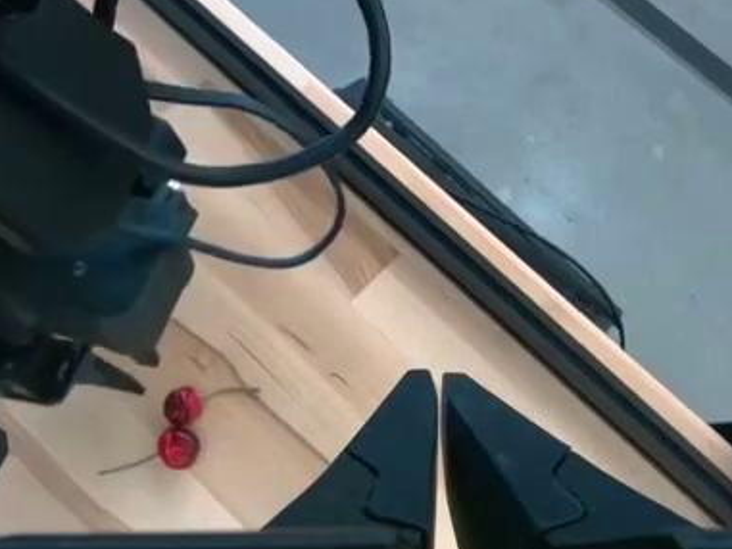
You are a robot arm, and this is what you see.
Give me the difference in range between the surface at <665, 75> and the surface at <594, 352>, the first being farther. (Unit: centimetres) No need to be exact.
110

Along the viewing direction, how far away is the surface at <4, 490> in centimetres? No need to be exact.
34

Where along the depth axis is the surface at <10, 154>, counting from the camera in centimetres? No need to be exact.
15

Quick one: depth of the surface at <711, 237> in centimetres? No need to be exact.
135

